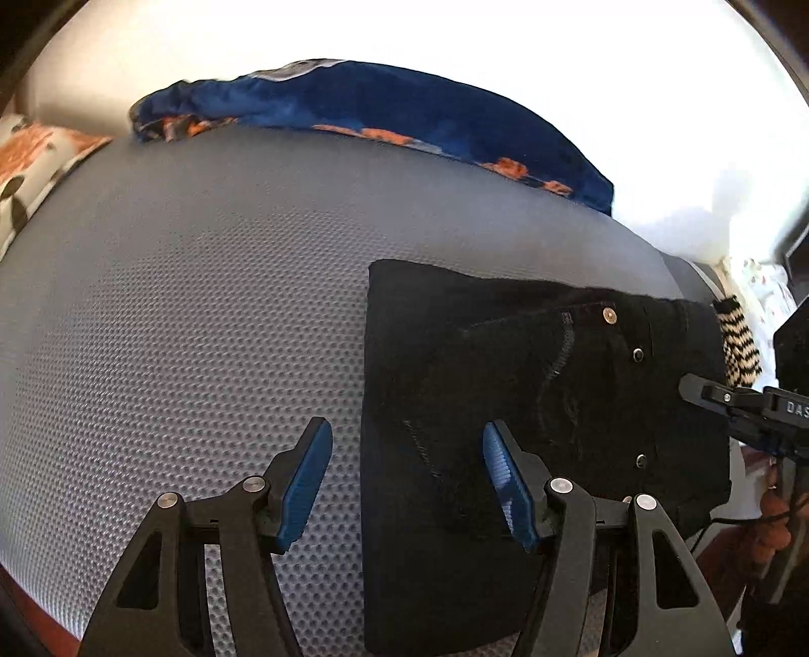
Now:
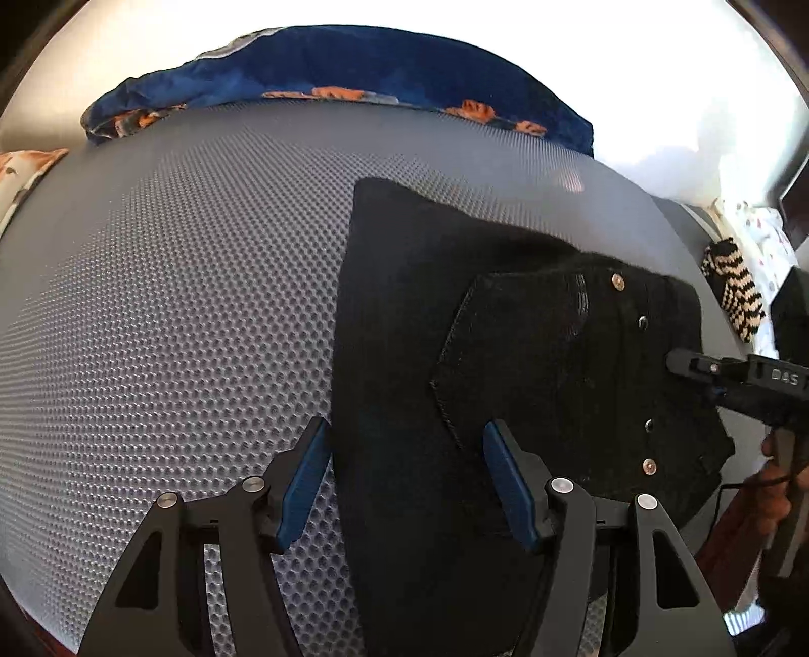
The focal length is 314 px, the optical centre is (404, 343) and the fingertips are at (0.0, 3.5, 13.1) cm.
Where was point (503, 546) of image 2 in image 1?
[502, 551]
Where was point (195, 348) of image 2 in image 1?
[209, 358]
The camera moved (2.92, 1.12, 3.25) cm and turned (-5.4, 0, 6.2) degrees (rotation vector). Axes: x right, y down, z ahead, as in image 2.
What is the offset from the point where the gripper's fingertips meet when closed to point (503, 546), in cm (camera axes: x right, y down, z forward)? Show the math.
In image 1: (502, 551)
Lens distortion: too large to triangulate
Estimated depth: about 11.7 cm
Right of the camera: about 4.6 cm
Down from the camera: about 9.4 cm
From the fingertips = (right, down, depth) - fingertips = (4.6, 9.4, 11.7) - (0.0, 3.5, 13.1) = (4.6, 5.9, -1.4) cm
Is that point where the fingertips would close? no
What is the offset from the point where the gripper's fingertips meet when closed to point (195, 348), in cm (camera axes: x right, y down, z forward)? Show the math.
In image 1: (209, 358)
Lens distortion: too large to triangulate
Estimated depth: about 15.4 cm
Right of the camera: about -12.3 cm
Down from the camera: about 0.3 cm
From the fingertips = (right, down, depth) - fingertips = (-12.3, 0.3, 15.4) - (0.0, 3.5, 13.1) = (-12.3, -3.2, 2.3) cm
Is that point where the fingertips would close? no
